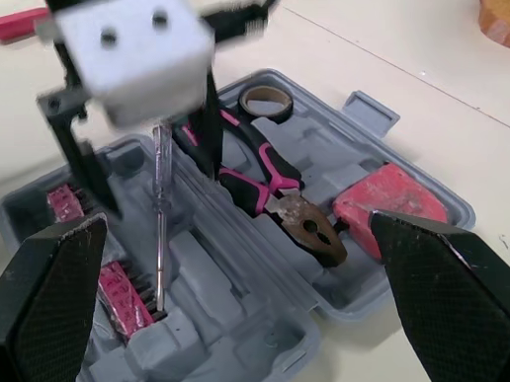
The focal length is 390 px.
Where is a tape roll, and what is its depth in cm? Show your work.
Pixel: (268, 102)
Endpoints: (239, 97), (292, 108)
Size in pixels = sqrt((292 - 239)^2 + (108 - 97)^2) = 54 px
Actual size: about 4.3 cm
Depth = focal length * actual size / size in pixels = 390 * 4.3 / 54 = 31.1 cm
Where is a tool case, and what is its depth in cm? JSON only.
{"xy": [237, 334], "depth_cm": 20.6}
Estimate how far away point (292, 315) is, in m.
0.206
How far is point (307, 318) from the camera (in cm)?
20.3
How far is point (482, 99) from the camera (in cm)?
31.2
